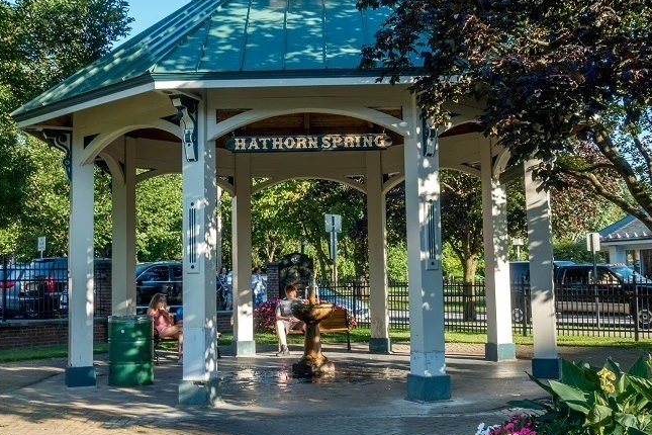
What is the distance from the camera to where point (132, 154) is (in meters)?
13.3

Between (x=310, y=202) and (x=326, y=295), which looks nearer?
(x=326, y=295)

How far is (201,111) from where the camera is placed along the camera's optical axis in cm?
966

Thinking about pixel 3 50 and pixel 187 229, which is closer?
pixel 187 229

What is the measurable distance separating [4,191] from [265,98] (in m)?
6.36

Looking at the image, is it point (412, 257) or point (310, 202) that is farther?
point (310, 202)

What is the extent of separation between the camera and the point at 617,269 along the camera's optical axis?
101 ft

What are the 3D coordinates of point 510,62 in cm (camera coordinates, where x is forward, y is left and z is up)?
(650, -152, 128)

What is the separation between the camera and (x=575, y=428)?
559cm

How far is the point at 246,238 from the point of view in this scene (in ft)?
49.7

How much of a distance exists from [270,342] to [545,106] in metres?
12.3

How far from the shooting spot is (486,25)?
700 cm

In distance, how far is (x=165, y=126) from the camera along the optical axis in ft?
33.1

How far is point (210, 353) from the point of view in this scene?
31.6 feet

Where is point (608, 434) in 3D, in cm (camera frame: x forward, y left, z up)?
(523, -185, -142)

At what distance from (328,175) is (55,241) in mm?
23359

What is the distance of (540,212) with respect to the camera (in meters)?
11.2

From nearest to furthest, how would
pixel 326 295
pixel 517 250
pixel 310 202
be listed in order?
pixel 326 295 → pixel 310 202 → pixel 517 250

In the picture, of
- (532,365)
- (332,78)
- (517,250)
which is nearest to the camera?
(332,78)

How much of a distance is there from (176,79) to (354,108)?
7.11 feet

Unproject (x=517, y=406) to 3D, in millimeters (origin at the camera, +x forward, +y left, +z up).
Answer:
(5988, -1436, -1418)

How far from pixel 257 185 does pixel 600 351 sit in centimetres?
749

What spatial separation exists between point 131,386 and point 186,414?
248 centimetres
